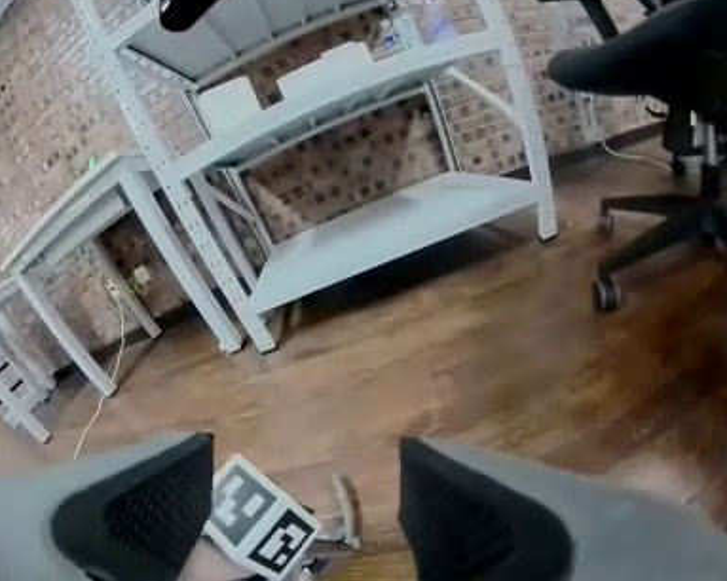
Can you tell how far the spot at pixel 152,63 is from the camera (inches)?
25.2 in
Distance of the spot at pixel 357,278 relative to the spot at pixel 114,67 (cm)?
100.5 cm
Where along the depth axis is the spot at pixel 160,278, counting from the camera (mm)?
1287 mm
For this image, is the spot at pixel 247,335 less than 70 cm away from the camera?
nope
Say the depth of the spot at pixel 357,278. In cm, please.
108.1 cm
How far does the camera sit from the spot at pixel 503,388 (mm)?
480 mm
